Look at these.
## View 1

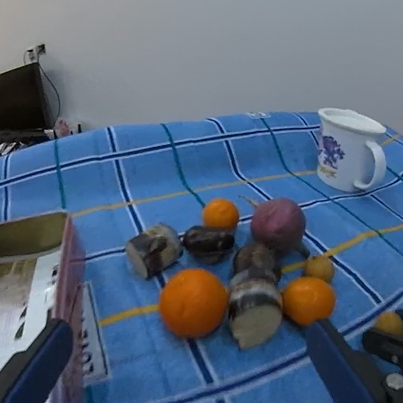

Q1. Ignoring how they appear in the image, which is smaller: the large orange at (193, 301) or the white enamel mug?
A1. the large orange

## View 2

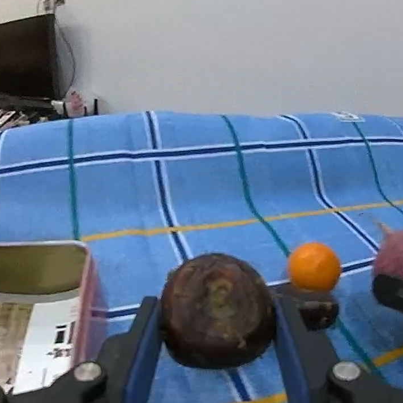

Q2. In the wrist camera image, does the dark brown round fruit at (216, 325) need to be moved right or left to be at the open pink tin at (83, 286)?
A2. left

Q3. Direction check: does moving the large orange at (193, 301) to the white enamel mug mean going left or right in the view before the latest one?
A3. right

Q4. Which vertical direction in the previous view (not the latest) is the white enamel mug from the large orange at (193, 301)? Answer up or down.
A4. up

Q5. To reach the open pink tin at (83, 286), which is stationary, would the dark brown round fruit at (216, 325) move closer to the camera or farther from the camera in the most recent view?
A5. farther

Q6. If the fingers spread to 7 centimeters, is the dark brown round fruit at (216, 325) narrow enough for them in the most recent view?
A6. yes

